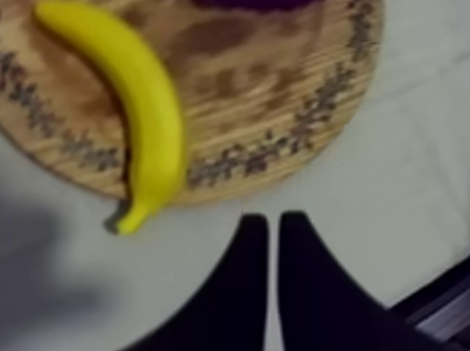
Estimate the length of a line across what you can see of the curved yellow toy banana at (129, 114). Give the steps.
Real size ≈ 14.0 cm
Opposite edges: (87, 4), (164, 204)
Apparent size = √((164 - 87)² + (204 - 4)²) = 214 px
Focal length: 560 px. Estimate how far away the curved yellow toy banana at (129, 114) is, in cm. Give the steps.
Distance from the camera = focal length × real size / apparent size = 560 × 14.0 / 214 = 36.6 cm
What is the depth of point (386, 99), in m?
0.443
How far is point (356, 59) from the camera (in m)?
0.414
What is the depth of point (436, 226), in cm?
44.8
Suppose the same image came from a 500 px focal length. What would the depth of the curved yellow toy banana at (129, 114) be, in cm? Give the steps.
Distance from the camera = focal length × real size / apparent size = 500 × 14.0 / 214 = 32.7 cm
